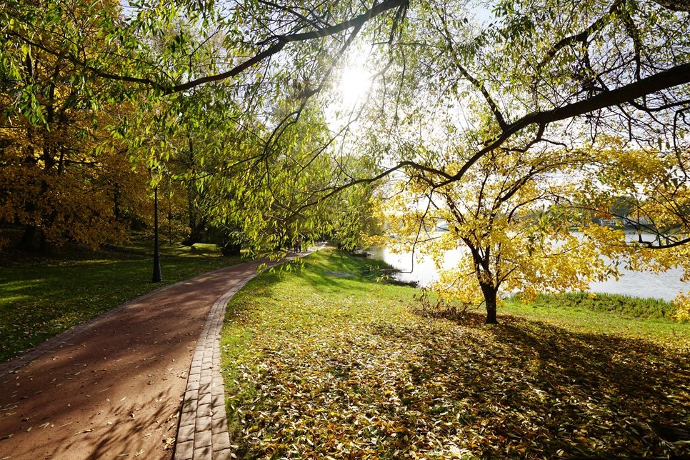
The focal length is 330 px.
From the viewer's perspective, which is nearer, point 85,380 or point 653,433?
point 653,433

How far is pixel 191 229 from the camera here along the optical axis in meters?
29.3

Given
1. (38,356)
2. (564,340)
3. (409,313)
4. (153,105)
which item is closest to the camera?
(153,105)

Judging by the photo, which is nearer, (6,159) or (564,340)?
(564,340)

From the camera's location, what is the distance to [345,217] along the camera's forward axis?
6240mm

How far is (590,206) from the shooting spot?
14.8ft

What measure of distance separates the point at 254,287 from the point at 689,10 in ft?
47.4

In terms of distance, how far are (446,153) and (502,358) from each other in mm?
5322

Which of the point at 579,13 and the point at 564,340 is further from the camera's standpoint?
the point at 564,340

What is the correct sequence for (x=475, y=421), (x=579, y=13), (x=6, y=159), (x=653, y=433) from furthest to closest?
(x=6, y=159) > (x=579, y=13) > (x=475, y=421) > (x=653, y=433)

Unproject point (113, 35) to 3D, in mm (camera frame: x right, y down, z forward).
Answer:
(-2233, -1874, 3126)

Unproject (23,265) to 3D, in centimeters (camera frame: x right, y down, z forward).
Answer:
(-1522, 168, 1549)

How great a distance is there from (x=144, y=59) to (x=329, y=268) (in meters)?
24.2

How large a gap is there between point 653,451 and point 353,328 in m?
7.50

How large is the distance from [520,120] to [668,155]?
157 inches

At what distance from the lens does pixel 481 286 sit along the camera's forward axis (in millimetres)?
10872

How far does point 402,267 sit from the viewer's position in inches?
1332

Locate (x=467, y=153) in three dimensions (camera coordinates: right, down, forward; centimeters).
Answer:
(318, -198, 847)

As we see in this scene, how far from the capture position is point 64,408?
487 centimetres

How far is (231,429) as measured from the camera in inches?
173

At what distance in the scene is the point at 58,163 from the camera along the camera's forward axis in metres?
17.5

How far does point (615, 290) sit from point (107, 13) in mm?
27067

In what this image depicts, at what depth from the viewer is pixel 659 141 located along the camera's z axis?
4.33 metres
